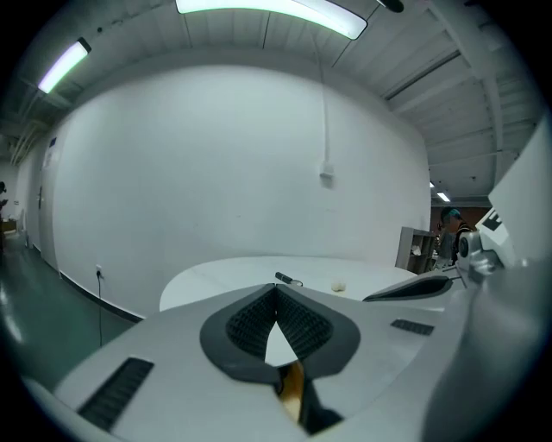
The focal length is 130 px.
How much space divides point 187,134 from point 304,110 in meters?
0.83

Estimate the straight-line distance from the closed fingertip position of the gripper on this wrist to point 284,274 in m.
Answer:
0.41

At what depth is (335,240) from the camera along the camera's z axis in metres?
0.86

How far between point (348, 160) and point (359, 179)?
0.18 meters

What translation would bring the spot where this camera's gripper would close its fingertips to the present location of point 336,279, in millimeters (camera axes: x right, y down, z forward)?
(262, 201, 404)

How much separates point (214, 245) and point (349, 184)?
101.4 centimetres

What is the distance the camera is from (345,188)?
86.7 cm

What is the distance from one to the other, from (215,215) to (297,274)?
0.54 metres

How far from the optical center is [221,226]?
0.72 meters

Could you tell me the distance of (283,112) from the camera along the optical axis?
2.472ft

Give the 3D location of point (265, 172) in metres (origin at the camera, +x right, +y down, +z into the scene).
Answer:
(-0.061, -0.297, 0.754)

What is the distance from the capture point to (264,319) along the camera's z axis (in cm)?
8.6

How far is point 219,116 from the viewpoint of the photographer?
0.68 metres

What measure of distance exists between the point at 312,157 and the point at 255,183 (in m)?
0.43

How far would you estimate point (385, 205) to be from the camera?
3.151 feet

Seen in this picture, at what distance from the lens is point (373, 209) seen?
0.93 metres

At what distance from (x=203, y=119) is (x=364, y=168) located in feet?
4.08

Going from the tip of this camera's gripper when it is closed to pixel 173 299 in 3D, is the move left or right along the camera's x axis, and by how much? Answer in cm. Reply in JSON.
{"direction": "left", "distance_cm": 28.5}

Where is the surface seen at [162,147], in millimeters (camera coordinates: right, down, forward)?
(-728, -481, 616)

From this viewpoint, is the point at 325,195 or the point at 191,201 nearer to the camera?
the point at 191,201

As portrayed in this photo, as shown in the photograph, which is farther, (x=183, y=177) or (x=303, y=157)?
(x=303, y=157)

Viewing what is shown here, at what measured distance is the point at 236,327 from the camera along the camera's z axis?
61 mm

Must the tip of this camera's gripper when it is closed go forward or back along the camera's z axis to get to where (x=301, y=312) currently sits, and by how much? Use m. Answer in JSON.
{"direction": "back", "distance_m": 0.036}

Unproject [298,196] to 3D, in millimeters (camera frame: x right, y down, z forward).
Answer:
(148, -158, 801)

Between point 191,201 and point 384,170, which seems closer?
point 191,201
